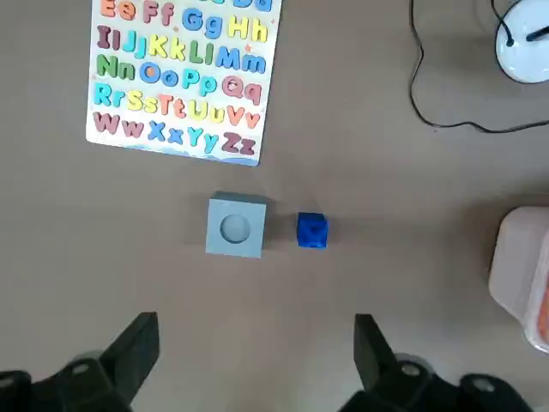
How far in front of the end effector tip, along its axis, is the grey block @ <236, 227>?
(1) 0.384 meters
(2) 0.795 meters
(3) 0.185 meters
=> 1
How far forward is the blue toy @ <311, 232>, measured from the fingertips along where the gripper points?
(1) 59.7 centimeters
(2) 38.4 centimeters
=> 2
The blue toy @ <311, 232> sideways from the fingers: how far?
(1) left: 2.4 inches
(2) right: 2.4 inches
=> 2
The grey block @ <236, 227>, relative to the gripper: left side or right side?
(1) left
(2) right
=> 1
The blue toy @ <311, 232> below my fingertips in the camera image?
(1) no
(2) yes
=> 1
